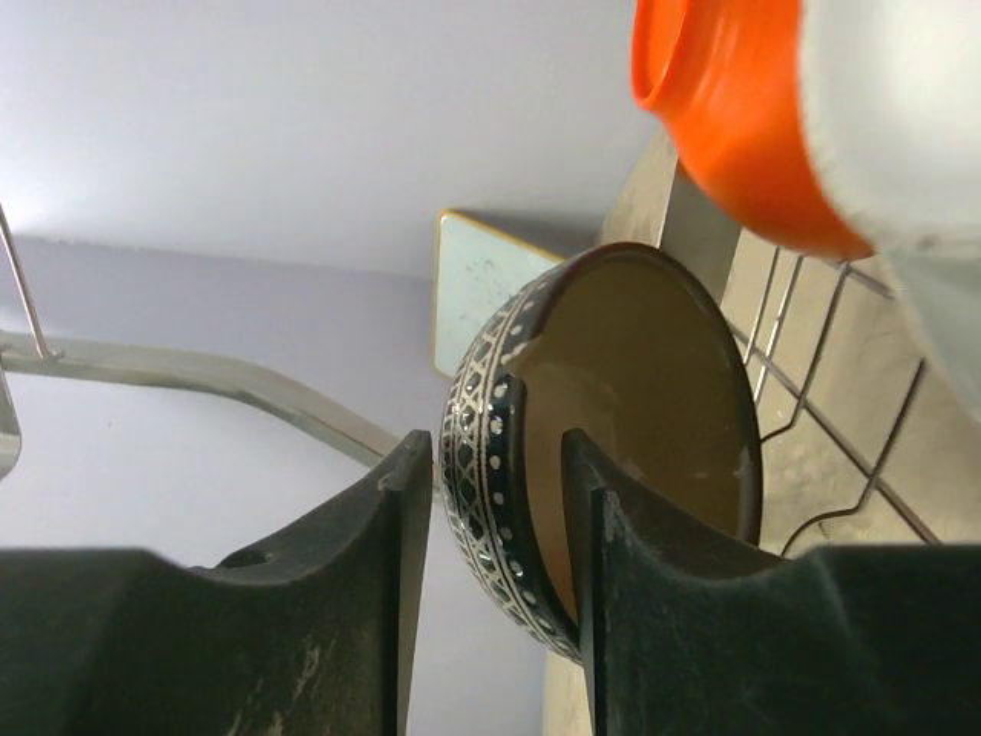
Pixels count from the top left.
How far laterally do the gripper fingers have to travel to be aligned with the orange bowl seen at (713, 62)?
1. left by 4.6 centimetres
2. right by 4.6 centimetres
2.

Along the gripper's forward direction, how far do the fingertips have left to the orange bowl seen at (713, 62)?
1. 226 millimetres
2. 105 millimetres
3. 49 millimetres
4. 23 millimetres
3.

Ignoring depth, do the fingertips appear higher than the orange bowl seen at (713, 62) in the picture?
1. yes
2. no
2.

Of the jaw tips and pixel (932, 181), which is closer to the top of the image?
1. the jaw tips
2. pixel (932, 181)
2.

